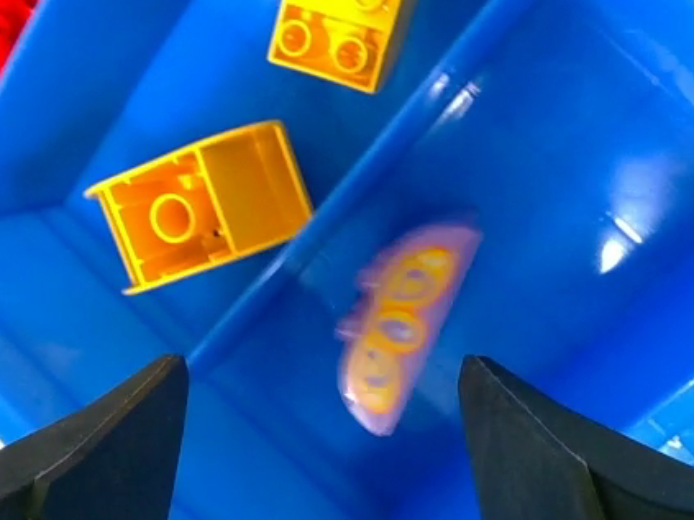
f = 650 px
Which has the larger distance to the camera, the surface at (369, 497) or the surface at (483, 410)?
1) the surface at (369, 497)
2) the surface at (483, 410)
1) the surface at (369, 497)
Which has the larger distance to the camera, the surface at (325, 420) or the surface at (163, 430)?
1) the surface at (325, 420)
2) the surface at (163, 430)
1) the surface at (325, 420)
What's the distance from my viewpoint to the surface at (15, 107)?
1) 12.4 centimetres
2) 8.7 centimetres
3) 17.6 centimetres
4) 6.2 centimetres
3) 17.6 centimetres
So how far away from us is the surface at (401, 301) in this picture?
1) 17.2 centimetres
2) 29.5 centimetres
1) 17.2 centimetres
How far is the surface at (369, 497) to the surface at (325, 420) (cm)?
3.1 centimetres
